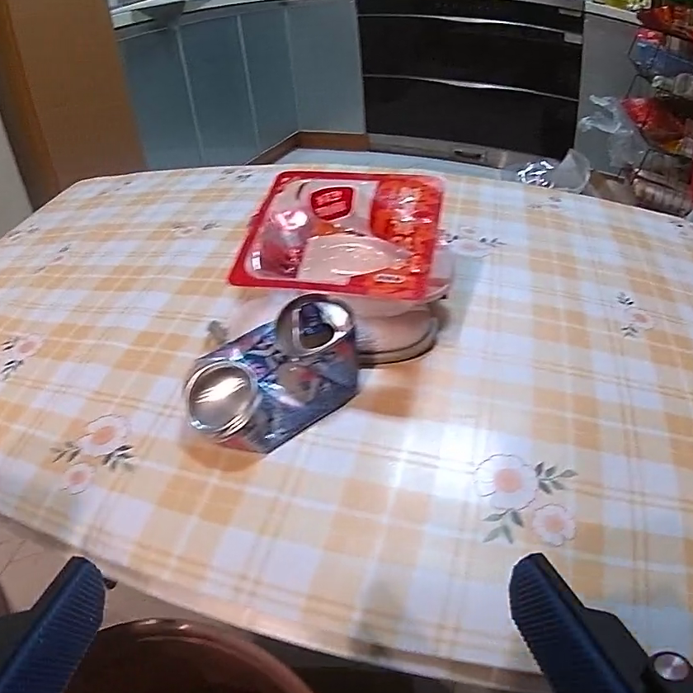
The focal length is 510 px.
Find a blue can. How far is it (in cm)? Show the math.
Pixel: (271, 382)
Edge pixels: (194, 428), (356, 328)
Apparent span = √((356 - 194)² + (428 - 328)²) = 190 px
Physical span ≈ 12.1 cm
Distance = focal length · physical span / apparent span = 510 · 12.1 / 190 = 32.5 cm
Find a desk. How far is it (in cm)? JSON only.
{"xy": [597, 419], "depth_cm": 30.3}
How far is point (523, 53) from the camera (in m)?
1.424
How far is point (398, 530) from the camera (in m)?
0.269
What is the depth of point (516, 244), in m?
0.462
